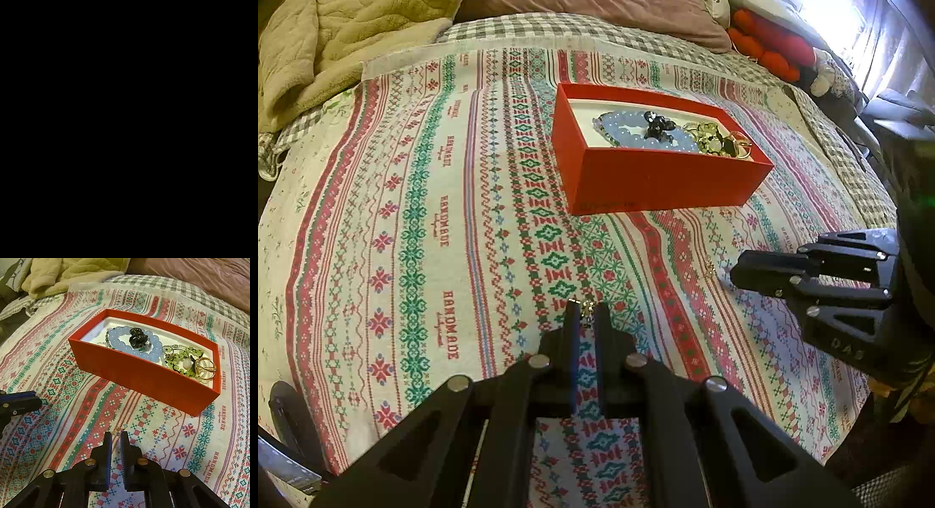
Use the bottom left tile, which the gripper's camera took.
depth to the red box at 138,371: 14.1 centimetres
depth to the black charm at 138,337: 15.8 centimetres
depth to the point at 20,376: 19.5 centimetres
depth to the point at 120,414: 15.4 centimetres
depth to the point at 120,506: 9.3 centimetres
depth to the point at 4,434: 12.8 centimetres
